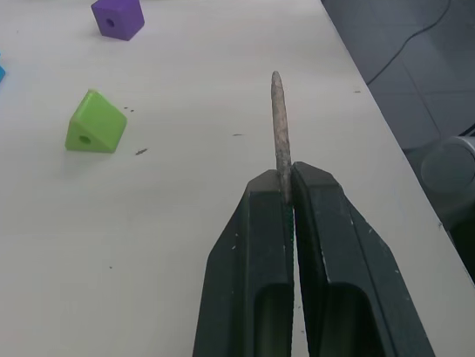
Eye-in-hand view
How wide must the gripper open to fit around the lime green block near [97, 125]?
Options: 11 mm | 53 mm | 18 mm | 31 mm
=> 31 mm
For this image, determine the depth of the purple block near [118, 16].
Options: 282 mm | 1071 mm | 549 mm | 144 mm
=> 282 mm
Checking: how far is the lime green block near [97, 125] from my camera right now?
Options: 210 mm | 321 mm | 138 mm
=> 210 mm
